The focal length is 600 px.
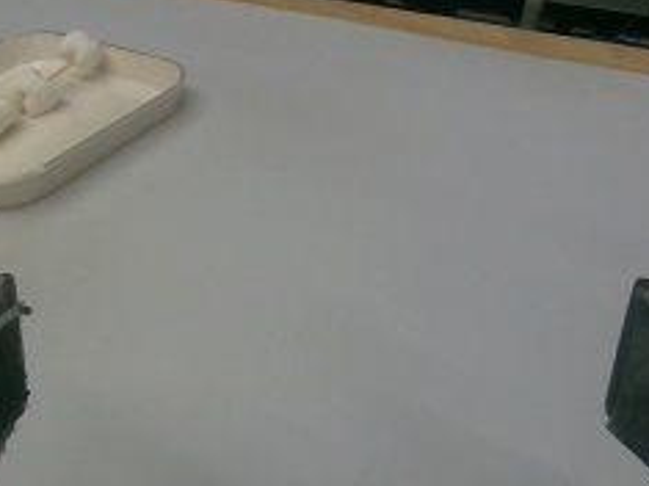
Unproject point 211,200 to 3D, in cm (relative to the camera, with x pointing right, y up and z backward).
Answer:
(-5.3, 2.0, -27.8)

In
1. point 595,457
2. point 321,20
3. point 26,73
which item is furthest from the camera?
point 321,20

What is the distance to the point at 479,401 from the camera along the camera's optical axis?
0.20 meters

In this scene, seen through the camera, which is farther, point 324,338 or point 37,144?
point 37,144

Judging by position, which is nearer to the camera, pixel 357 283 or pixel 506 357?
pixel 506 357

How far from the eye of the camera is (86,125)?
1.076ft

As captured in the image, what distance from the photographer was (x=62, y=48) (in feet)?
1.25

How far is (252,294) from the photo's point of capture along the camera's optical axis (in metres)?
0.23

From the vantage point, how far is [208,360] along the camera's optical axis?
8.08 inches

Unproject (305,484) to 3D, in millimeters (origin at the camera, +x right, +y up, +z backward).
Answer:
(-6, -70, -172)

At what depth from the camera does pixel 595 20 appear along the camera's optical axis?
1596 mm

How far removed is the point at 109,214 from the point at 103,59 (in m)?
0.16

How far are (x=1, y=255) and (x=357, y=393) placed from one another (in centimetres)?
16.2

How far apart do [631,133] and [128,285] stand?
266mm

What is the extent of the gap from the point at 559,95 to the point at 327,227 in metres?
0.18

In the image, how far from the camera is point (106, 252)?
0.809ft

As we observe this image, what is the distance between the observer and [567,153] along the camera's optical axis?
31.7 centimetres
